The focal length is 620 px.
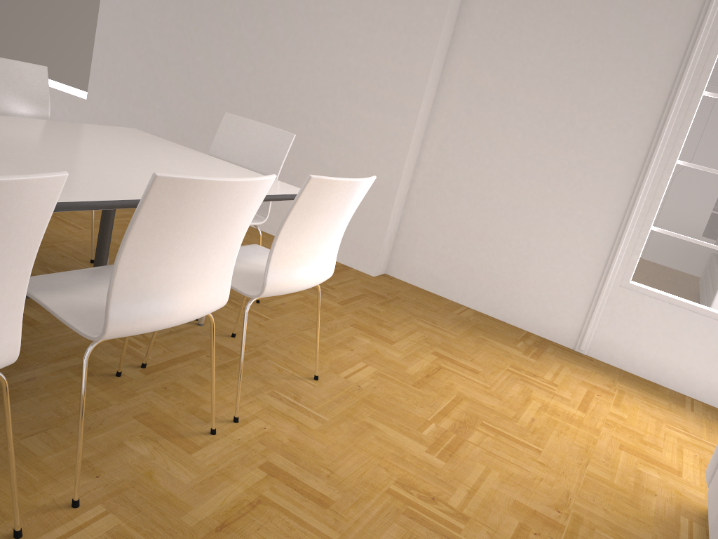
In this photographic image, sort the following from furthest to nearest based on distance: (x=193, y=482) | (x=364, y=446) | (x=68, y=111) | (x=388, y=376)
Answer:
(x=68, y=111)
(x=388, y=376)
(x=364, y=446)
(x=193, y=482)

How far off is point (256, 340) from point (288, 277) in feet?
2.66

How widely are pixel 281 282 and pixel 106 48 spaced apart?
425 centimetres

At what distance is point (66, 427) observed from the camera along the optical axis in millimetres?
1955

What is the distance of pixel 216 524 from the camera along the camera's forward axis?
1.72 m

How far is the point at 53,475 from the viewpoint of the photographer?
1.74 m

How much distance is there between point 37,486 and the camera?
5.53 feet

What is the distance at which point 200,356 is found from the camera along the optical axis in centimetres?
264

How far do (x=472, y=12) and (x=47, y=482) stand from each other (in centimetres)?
364

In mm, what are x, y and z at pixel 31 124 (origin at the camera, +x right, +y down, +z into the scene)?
(-1436, -577, 2724)

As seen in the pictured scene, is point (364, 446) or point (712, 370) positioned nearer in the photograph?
point (364, 446)

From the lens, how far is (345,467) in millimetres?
2134

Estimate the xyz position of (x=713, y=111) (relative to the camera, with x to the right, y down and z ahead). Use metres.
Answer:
(2.03, -0.83, 3.56)

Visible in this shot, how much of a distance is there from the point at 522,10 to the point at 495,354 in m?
2.17

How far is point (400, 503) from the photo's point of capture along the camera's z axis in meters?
2.02

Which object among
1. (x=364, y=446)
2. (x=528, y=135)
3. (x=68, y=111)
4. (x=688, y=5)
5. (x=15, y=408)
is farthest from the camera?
(x=68, y=111)

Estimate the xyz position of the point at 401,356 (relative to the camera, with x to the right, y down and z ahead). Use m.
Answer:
(0.22, 0.51, 3.18)

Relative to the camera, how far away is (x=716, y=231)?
3.61 m

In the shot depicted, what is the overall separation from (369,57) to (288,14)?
76 centimetres

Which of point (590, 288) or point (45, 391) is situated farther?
point (590, 288)

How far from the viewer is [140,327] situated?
5.41 feet

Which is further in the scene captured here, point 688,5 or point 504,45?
point 504,45

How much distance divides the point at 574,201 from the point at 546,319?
791 millimetres
